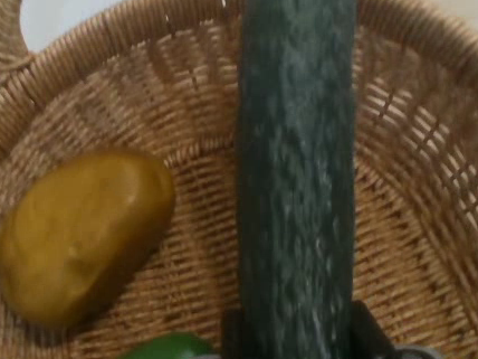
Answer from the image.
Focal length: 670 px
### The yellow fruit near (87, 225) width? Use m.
roughly 0.062 metres

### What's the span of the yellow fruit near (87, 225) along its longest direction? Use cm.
roughly 9.0 centimetres

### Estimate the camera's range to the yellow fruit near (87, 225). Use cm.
roughly 28.9 centimetres

